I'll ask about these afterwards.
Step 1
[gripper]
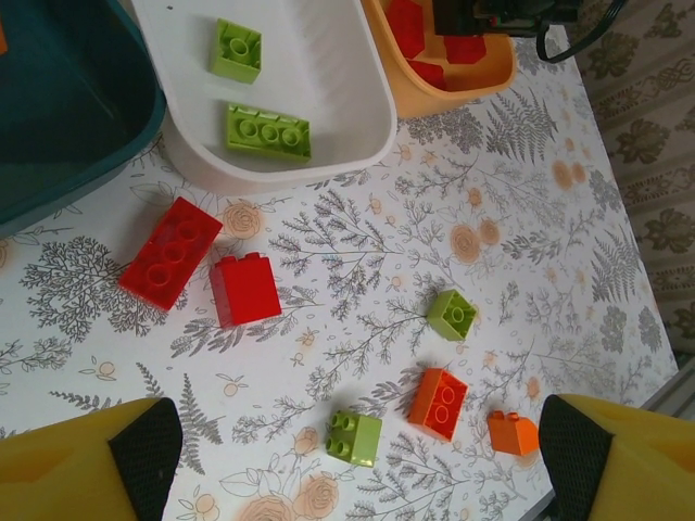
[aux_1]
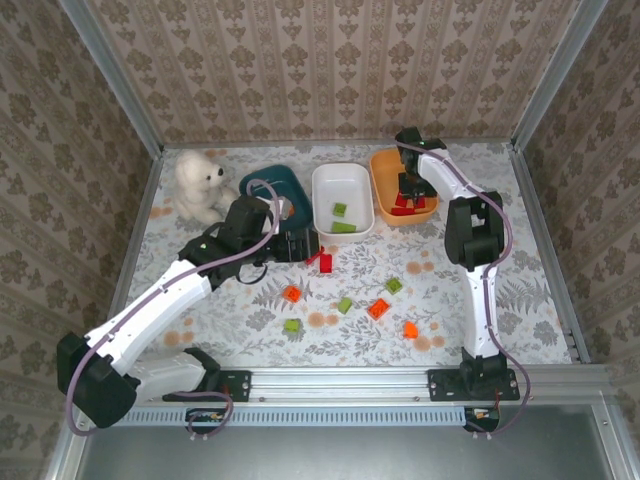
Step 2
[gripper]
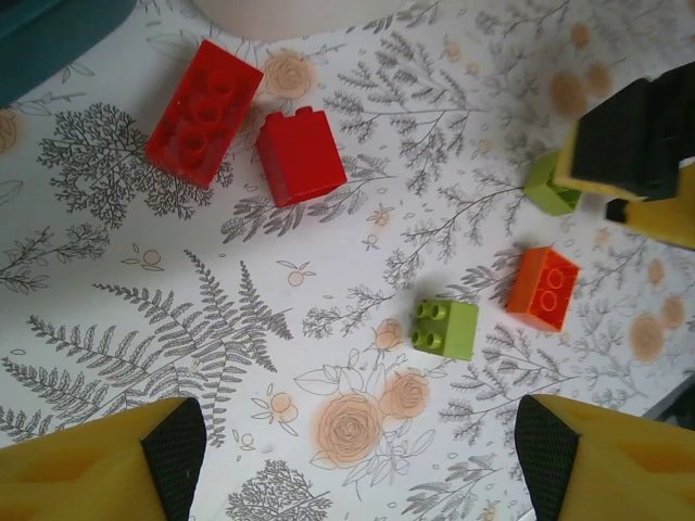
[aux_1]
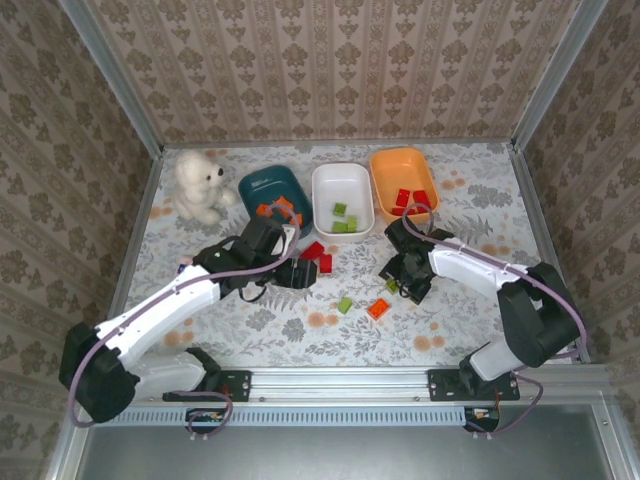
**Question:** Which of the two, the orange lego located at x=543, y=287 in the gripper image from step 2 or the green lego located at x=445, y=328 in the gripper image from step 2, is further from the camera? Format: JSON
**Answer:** {"answer": "orange lego"}

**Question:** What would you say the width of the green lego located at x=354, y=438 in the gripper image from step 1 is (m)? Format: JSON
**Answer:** {"answer_m": 0.035}

